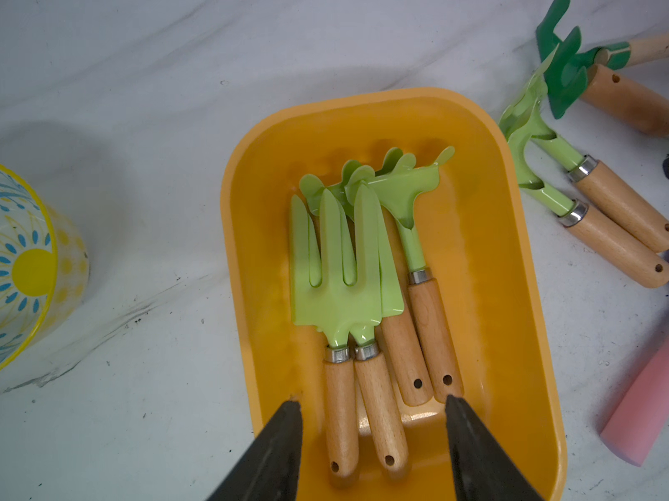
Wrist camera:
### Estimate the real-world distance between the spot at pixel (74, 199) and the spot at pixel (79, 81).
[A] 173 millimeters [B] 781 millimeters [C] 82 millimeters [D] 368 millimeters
C

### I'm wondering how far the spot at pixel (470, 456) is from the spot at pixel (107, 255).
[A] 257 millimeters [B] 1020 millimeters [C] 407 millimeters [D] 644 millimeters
A

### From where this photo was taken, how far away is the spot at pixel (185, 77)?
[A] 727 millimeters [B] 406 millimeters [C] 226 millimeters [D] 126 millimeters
C

